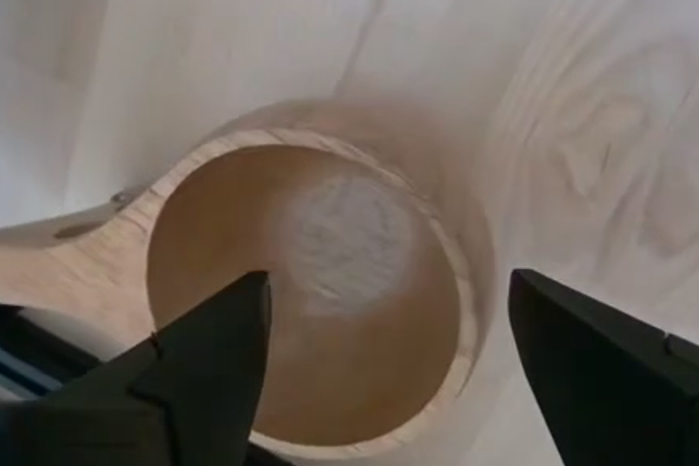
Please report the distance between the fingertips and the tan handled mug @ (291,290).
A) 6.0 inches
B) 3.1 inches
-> B) 3.1 inches
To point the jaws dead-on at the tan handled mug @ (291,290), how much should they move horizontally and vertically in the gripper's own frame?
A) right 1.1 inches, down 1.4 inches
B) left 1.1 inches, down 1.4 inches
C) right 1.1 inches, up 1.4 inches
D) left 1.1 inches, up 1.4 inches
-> B) left 1.1 inches, down 1.4 inches
